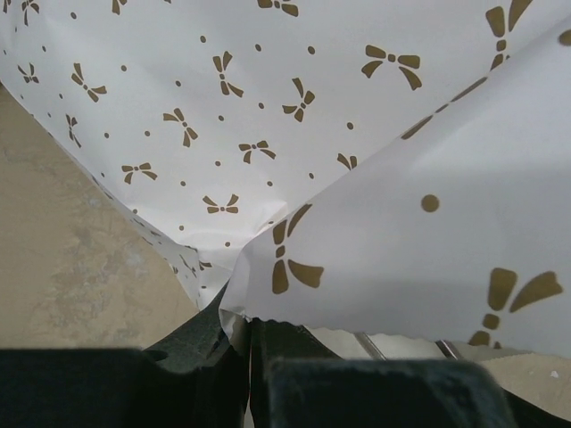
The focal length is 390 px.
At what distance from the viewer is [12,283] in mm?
351

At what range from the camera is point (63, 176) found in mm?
328

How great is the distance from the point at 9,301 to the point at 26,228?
78mm

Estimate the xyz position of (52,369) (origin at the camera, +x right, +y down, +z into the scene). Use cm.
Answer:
(-2.0, 1.3, 3.1)

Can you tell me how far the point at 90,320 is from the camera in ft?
1.132

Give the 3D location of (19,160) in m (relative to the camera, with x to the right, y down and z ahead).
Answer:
(-0.238, -0.048, 0.331)

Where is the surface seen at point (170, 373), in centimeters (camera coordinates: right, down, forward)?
(-1.2, 1.7, 4.1)

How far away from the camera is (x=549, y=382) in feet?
0.971

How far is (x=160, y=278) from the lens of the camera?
1.080ft

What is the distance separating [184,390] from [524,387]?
34.1 centimetres

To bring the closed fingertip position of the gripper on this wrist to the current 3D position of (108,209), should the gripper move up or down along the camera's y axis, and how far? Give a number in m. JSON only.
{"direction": "up", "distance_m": 0.030}

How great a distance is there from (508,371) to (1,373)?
1.147 feet

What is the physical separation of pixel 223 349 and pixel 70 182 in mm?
311

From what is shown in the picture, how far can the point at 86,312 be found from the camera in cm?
34.4

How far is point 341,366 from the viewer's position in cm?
3.4

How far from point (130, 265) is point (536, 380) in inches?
13.39

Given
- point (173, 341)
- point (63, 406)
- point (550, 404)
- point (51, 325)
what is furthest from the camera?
point (51, 325)

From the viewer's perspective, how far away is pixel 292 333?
87 millimetres

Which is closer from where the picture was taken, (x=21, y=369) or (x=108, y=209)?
(x=21, y=369)

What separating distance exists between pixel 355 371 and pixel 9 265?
16.30 inches

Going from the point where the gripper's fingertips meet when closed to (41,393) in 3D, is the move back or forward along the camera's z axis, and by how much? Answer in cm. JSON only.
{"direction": "back", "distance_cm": 11.8}

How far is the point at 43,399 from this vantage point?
30 mm

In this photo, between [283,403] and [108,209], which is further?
[108,209]

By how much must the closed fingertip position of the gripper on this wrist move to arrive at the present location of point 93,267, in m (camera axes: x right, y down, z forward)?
(-0.160, 0.023, 0.189)

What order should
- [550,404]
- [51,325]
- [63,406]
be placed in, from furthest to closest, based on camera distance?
[51,325] > [550,404] > [63,406]

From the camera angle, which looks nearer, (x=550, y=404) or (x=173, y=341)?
(x=173, y=341)

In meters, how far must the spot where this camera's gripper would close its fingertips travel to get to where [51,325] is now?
0.303
